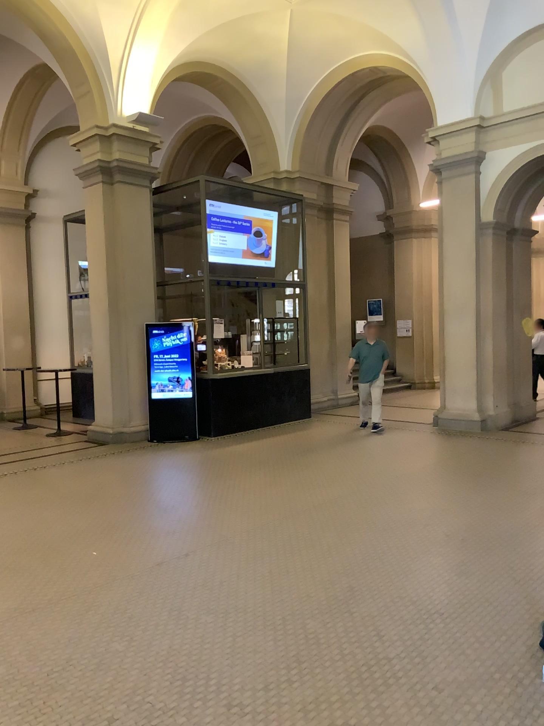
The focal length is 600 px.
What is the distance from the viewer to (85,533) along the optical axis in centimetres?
486

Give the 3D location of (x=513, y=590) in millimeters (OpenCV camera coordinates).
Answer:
(1471, 1426, 3664)

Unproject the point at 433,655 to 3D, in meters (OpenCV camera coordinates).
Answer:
(0.80, 1.48, 2.98)

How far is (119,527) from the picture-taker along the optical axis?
4988mm

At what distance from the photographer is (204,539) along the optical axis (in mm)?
4707

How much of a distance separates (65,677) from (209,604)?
0.95 m

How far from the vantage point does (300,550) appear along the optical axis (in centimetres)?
443

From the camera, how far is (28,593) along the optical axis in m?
3.80

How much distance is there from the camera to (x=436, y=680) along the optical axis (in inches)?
109

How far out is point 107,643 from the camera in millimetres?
3176

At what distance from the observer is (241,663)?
9.68ft

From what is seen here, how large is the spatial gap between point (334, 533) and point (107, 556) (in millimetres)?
1734

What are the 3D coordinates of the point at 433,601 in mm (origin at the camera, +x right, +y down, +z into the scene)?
(957, 1448, 3547)

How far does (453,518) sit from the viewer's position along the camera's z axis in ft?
16.4
